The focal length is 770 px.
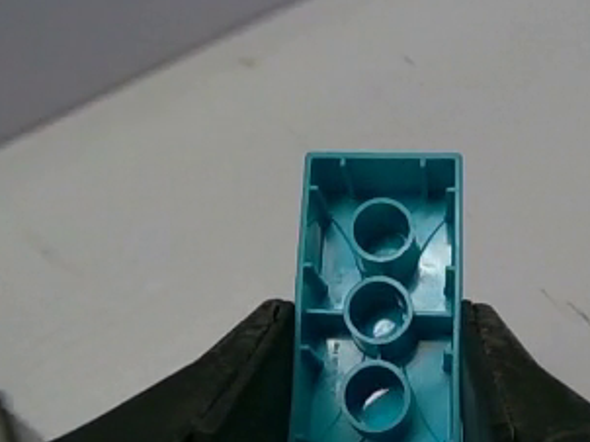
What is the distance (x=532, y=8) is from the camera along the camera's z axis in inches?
15.28

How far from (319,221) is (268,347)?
4.6 centimetres

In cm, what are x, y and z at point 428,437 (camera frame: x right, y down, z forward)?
(2.4, 3.9, 13.7)

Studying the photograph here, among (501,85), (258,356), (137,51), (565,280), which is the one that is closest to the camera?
(258,356)

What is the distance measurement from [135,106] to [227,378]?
298mm

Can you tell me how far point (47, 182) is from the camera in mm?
366

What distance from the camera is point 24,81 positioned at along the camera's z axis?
0.37 metres

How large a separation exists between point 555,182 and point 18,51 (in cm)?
24.6

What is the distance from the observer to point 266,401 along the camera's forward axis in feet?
0.38

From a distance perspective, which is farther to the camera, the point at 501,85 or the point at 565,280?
the point at 501,85

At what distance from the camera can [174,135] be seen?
0.37 meters

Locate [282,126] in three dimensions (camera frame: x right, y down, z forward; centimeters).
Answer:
(-0.5, -4.5, 36.7)

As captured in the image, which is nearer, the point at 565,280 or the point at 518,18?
the point at 565,280

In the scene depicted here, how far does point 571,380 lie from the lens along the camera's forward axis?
0.945 ft

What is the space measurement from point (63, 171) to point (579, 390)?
0.809 feet

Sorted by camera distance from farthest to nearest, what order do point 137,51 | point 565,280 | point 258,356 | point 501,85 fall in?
point 137,51 > point 501,85 > point 565,280 > point 258,356

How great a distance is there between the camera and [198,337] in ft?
1.04

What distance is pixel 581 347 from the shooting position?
29.4 cm

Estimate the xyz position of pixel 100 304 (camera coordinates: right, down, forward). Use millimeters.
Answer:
(-79, 34, 331)

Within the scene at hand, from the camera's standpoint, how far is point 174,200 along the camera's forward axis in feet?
1.16

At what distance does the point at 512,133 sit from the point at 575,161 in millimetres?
32

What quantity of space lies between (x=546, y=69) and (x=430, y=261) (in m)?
0.25
